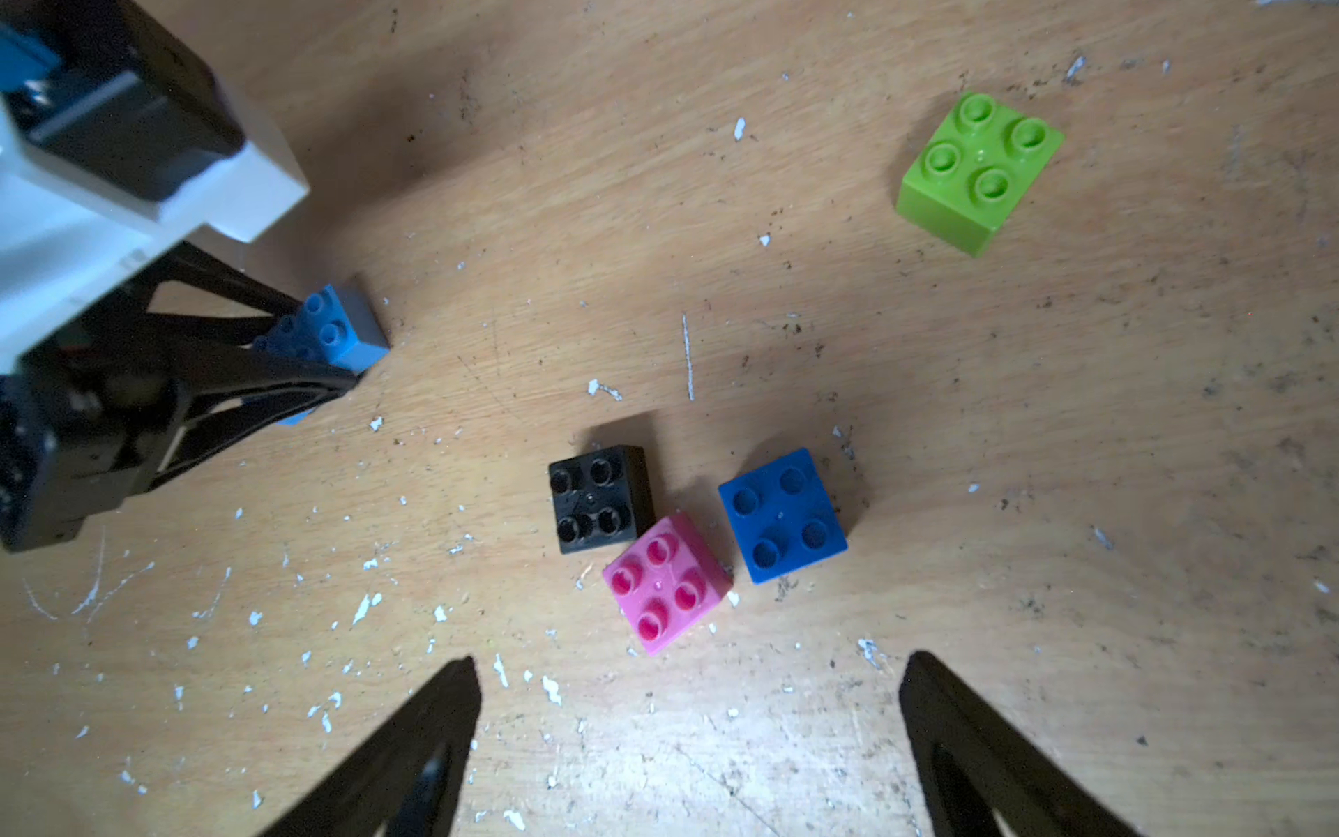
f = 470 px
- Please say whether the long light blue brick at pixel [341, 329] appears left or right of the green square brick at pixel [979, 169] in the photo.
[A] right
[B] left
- B
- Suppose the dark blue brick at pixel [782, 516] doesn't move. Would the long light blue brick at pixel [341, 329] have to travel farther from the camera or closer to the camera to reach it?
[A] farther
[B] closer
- B
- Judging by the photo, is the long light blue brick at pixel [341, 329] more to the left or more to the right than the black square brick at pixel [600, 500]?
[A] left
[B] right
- A
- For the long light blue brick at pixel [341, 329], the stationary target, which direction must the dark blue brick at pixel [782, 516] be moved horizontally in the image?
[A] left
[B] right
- A
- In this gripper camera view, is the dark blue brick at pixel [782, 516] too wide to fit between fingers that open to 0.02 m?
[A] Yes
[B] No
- A
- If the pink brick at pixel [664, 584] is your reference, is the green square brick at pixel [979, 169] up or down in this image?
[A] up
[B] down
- A
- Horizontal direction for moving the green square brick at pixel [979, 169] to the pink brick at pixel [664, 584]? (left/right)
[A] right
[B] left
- B
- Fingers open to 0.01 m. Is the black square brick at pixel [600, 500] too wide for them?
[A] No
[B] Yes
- B
